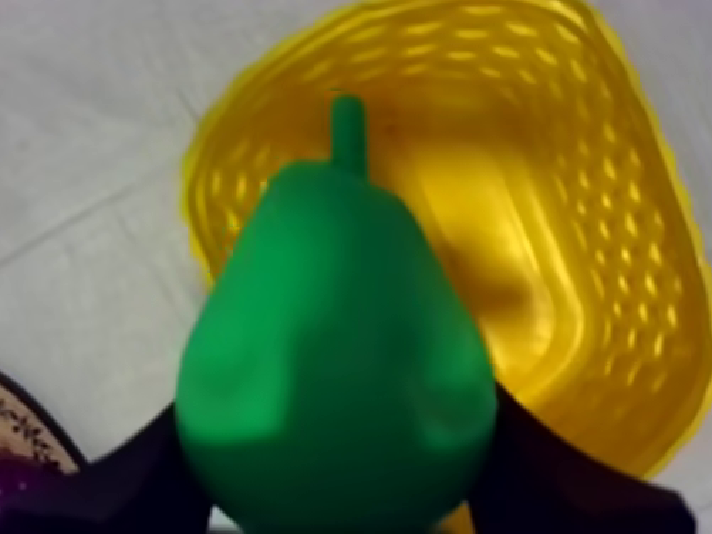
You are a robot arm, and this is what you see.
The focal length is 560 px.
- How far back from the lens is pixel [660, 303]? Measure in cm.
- ~22.3 centimeters
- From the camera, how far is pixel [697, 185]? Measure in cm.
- ~27.5 centimeters
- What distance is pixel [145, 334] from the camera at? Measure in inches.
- ~12.1 inches
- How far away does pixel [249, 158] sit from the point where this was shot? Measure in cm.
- ~22.7 centimeters
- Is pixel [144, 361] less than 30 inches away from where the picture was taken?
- Yes
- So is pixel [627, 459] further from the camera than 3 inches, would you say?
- Yes
